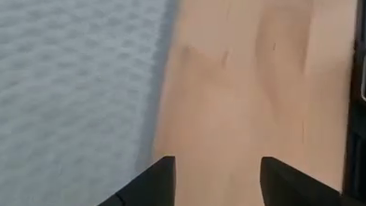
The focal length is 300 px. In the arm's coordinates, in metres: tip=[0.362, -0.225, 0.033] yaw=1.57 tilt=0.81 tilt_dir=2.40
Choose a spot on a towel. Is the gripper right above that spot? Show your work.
Towel: at (23, 71)
Going straight down, the gripper lands at: (170, 176)
Gap right in the picture ≈ -0.063 m
Gap up in the picture ≈ 0.035 m
Picture right, in the arm's axes = (cos(yaw), sin(yaw)) = (cos(1.57), sin(1.57)) = (0.001, 1.000)
Picture up, in the arm's axes = (-sin(yaw), cos(yaw)) = (-1.000, 0.001)
Move = gap right × picture right + gap up × picture up = -0.063 × (0.001, 1.000) + 0.035 × (-1.000, 0.001) = (-0.035, -0.063) m
Goal = tip + move = (0.362, -0.225) + (-0.035, -0.063) = (0.327, -0.288) m
Length of the move = √((-0.035)² + (-0.063)²) = 0.072 m
Lined up (within 0.02 m)? 0.072 ≥ 0.02, so no
